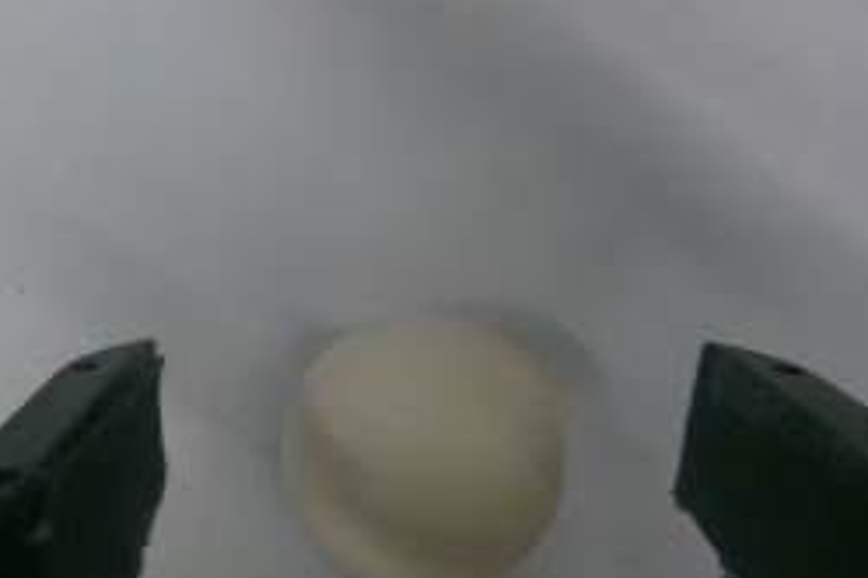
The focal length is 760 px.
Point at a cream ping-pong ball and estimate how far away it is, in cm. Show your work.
Pixel: (446, 376)
Edges: (323, 352), (524, 552)
Span in the image = √((524 − 323)² + (552 − 352)²) = 284 px
Physical span ≈ 4.2 cm
Distance = focal length × physical span ÷ span in the image = 760 × 4.2 ÷ 284 = 11.2 cm
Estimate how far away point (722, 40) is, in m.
0.129
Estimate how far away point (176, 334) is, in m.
0.130
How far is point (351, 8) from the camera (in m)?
0.127
